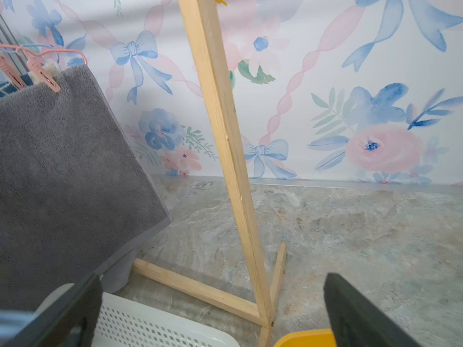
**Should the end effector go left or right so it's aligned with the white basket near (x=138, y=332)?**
Going by the photo, left.

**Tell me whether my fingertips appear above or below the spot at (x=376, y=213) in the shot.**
In the shot, the fingertips are below the spot at (x=376, y=213).

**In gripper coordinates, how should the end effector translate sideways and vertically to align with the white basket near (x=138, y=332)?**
Move the gripper 12.1cm left and 30.6cm down.

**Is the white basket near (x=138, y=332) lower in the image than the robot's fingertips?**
Yes.

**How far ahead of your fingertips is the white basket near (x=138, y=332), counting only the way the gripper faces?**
14.4cm along the approach axis.

